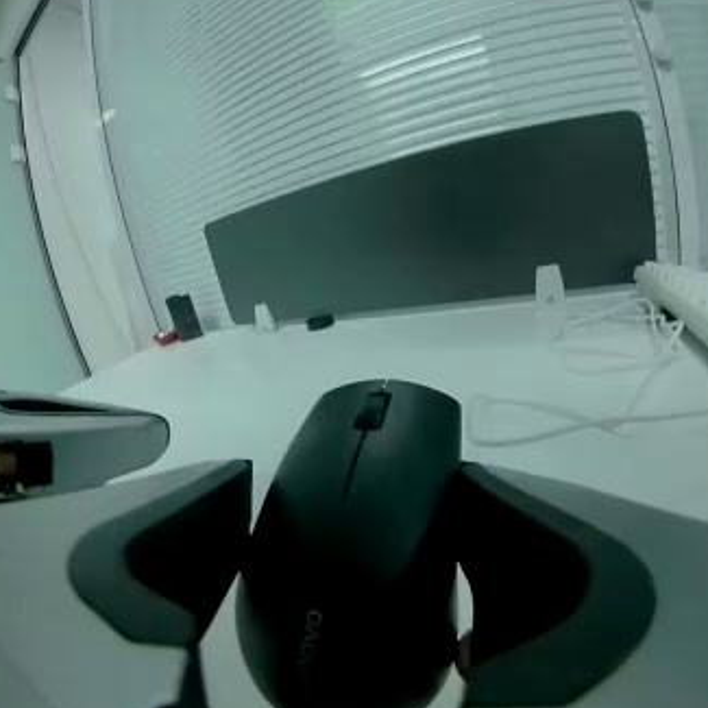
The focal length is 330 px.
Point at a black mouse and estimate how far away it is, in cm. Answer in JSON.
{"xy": [354, 556], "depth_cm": 7.8}
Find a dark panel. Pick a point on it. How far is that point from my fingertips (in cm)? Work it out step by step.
Where the fingertips would meet: at (337, 462), depth ≈ 10.7 cm
Dark panel: at (447, 227), depth ≈ 46.4 cm
Ahead = object depth - fingertip depth = 46.4 - 10.7 = 35.7 cm
Right of the fingertips ≈ 13.8 cm
Down from the fingertips ≈ -17.1 cm
Straight-line distance = √(ahead² + right² + down²) = √(35.7² + 13.8² + (-17.1)²) = 41.9 cm
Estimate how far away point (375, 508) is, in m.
0.09
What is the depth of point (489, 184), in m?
0.42
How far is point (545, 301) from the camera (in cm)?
43.2
